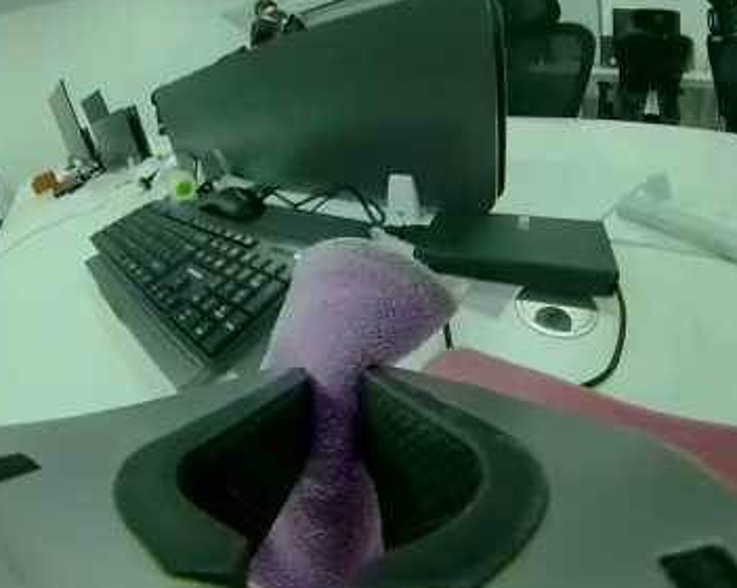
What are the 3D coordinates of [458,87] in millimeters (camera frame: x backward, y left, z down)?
(-261, -94, -196)

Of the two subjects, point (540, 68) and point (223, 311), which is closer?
point (223, 311)

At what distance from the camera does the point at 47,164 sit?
2.057 metres

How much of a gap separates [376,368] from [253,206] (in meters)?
0.357

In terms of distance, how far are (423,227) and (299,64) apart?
0.268 m

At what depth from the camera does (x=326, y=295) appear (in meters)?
0.112

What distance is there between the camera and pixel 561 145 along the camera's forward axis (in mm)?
530

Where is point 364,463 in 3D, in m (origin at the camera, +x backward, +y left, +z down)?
(-0.117, 0.001, 0.063)

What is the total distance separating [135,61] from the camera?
2.376 metres

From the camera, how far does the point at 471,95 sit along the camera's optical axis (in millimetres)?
261

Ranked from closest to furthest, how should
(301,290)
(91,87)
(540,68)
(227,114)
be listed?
(301,290)
(227,114)
(540,68)
(91,87)

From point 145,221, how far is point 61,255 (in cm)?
26.1

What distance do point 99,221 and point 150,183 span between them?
197 millimetres

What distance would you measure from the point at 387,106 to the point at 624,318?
0.307 metres

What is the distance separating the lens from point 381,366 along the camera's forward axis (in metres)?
0.111

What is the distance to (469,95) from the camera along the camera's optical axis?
0.263 m

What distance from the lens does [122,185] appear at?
2.658 feet

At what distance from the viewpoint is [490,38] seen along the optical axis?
21.7cm

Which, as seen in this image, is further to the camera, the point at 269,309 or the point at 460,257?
the point at 460,257

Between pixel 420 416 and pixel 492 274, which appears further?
pixel 492 274

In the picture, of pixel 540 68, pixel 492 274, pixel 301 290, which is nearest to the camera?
pixel 301 290

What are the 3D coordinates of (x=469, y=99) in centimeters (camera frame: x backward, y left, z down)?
(-26.5, -10.4, -18.4)

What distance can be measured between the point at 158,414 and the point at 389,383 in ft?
0.214
